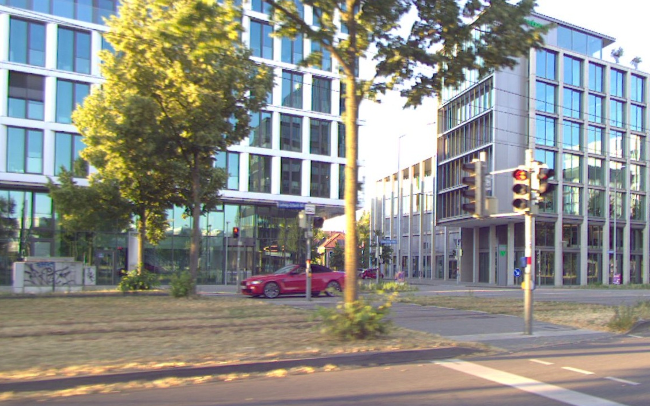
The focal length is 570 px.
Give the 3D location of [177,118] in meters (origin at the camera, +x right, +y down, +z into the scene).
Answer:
(-4.56, -2.51, 18.28)

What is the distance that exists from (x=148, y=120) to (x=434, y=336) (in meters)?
11.6

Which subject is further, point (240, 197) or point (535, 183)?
point (240, 197)

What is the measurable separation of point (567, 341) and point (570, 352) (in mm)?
1152

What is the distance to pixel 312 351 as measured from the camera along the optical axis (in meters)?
7.39

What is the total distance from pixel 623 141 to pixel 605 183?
6028mm

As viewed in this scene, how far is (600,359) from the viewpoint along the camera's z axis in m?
7.92

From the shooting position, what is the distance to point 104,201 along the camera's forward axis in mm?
26462

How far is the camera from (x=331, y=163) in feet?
158

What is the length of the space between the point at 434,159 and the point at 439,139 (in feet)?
8.42

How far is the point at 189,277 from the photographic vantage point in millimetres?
18764

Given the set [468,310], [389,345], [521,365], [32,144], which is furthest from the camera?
[32,144]

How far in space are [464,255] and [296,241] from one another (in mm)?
32809

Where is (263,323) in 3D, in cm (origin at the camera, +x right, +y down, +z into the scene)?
(-117, 225, 1089)

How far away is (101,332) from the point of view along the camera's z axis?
9572mm

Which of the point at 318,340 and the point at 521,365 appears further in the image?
the point at 318,340

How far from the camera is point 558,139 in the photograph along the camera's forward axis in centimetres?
6094

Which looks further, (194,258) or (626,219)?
(626,219)

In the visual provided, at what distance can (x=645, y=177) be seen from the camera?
221 feet

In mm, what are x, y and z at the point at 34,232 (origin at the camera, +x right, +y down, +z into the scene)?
(-19788, 1988, 39969)

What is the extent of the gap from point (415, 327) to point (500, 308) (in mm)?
4893

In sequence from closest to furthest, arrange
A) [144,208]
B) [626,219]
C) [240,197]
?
[144,208]
[240,197]
[626,219]

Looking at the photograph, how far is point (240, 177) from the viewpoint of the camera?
44.5 metres
